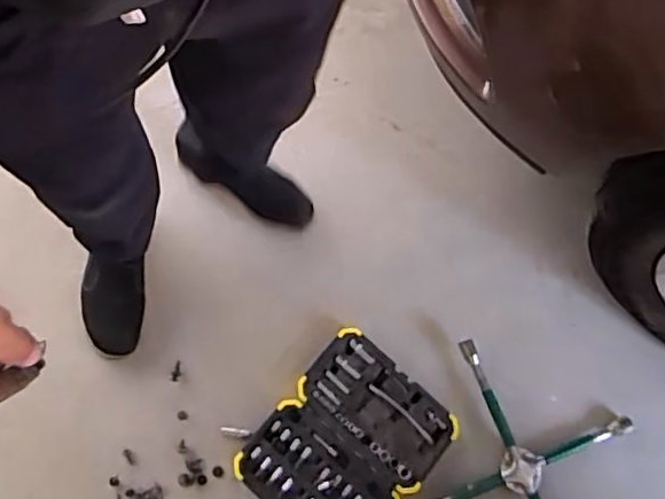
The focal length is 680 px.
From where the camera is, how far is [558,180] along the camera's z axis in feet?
4.042

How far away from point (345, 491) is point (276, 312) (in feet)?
1.034

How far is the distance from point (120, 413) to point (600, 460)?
0.837 metres

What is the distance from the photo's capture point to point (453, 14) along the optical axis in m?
1.009

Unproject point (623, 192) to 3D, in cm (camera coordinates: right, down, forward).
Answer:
(45.5, -9.5, 111.7)

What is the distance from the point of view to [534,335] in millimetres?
1304

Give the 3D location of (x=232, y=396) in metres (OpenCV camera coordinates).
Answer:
(-0.177, 0.250, 1.187)

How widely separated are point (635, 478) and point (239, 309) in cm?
75.3

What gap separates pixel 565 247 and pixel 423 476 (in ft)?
1.540

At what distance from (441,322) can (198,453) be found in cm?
48.1

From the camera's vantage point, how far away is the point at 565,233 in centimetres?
123.8

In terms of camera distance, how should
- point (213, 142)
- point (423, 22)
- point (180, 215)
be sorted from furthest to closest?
point (180, 215), point (423, 22), point (213, 142)

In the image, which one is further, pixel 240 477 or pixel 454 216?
pixel 454 216

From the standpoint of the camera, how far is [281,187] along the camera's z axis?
124.4cm

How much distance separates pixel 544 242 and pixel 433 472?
1.468 feet

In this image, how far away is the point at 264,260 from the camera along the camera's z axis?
4.043ft

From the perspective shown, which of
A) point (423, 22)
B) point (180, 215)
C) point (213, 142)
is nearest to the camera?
point (213, 142)

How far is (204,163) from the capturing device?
105.4 cm

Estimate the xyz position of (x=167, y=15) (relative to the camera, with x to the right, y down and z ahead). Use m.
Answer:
(-0.140, -0.199, 0.548)

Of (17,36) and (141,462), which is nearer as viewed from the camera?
(17,36)

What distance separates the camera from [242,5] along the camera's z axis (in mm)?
556

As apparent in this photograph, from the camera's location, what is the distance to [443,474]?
121.7 centimetres
